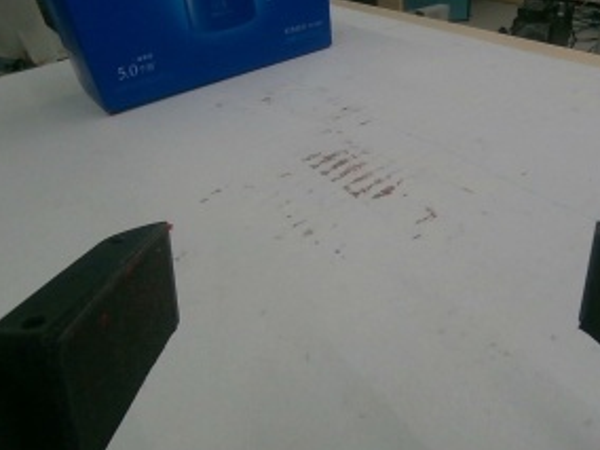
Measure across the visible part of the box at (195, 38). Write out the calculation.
Actual span ≈ 26.2 cm
Endpoints: (62, 38), (330, 38)
Span in the image = 330 − 62 = 268 px
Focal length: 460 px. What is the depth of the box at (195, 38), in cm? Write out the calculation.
Depth = focal length × actual span ÷ span in the image = 460 × 26.2 ÷ 268 = 45.0 cm
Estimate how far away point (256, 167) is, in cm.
32.2
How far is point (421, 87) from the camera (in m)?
0.408
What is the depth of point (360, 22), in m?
0.594
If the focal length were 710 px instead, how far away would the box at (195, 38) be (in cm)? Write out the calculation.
Depth = focal length × actual span ÷ span in the image = 710 × 26.2 ÷ 268 = 69.4 cm
